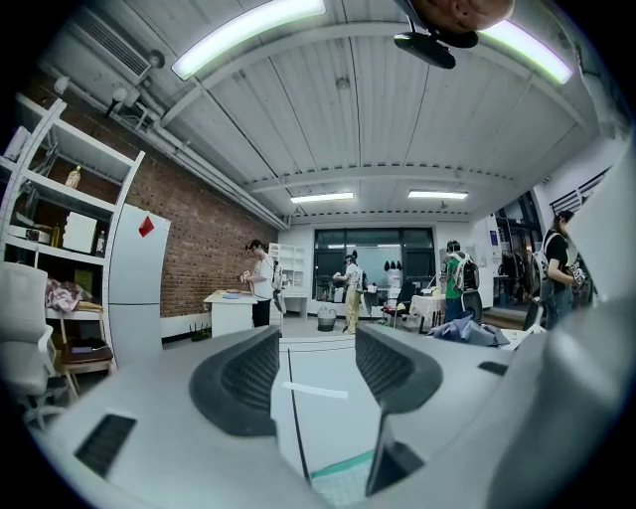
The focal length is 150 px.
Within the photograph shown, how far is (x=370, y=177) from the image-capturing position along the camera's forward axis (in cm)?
220.2

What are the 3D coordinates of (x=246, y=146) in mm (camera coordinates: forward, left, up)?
(1827, 1069, 1598)

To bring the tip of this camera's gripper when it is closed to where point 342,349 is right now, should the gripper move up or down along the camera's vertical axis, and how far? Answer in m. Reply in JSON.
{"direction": "down", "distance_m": 0.299}

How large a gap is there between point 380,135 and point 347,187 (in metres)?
1.32

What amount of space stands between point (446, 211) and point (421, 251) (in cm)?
132.5

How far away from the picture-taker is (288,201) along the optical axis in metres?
3.51

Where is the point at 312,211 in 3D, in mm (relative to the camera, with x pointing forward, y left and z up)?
(4056, 176, 1182)

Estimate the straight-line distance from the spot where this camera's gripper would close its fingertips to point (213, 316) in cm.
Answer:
183.7

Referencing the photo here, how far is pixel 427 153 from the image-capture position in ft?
5.62

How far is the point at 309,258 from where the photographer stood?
412.6 cm

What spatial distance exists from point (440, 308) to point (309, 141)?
3.16m

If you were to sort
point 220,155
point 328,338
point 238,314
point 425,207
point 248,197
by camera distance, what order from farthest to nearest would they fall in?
point 425,207 > point 248,197 > point 220,155 > point 238,314 > point 328,338

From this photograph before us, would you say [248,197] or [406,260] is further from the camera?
[406,260]

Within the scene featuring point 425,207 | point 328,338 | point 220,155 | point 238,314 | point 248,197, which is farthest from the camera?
point 425,207

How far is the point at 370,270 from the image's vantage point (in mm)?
4037

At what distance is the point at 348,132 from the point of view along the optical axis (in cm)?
162.4

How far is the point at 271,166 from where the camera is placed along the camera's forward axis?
90.98 inches

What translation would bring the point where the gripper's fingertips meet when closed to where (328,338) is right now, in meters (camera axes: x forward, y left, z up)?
(0.487, -0.033, -0.313)

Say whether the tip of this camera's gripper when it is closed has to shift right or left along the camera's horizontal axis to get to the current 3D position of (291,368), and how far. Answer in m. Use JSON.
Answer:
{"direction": "left", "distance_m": 0.085}

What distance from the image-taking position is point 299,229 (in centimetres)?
436.4

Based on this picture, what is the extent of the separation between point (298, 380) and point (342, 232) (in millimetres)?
4216

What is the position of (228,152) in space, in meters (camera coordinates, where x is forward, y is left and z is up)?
(1.884, 1.427, 1.596)

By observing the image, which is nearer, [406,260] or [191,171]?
[191,171]

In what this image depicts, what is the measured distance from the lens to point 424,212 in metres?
3.56

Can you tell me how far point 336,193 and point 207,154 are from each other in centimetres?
228.8

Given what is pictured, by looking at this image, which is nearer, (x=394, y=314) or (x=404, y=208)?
(x=394, y=314)

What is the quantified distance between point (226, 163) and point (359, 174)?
7.448 feet
